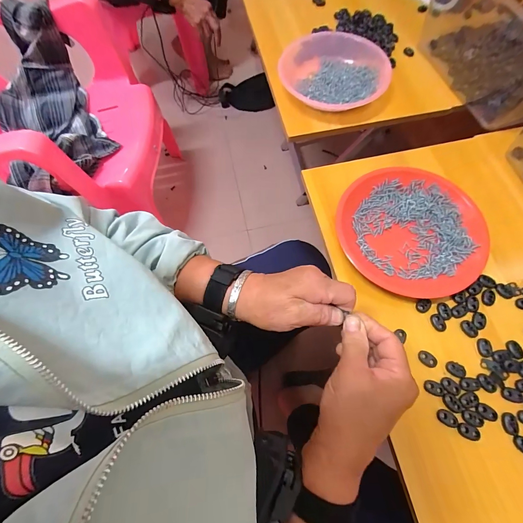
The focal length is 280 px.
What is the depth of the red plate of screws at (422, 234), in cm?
39.3
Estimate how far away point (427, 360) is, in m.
0.34
